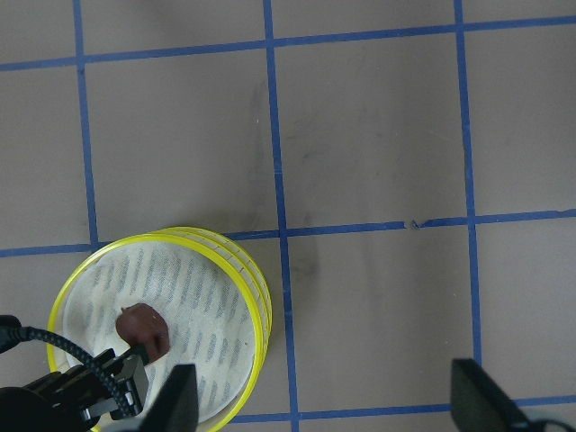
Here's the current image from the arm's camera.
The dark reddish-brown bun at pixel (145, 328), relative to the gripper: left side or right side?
Left

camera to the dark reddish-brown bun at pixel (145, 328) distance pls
418 mm

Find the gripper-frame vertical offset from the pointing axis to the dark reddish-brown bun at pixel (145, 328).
79 mm down

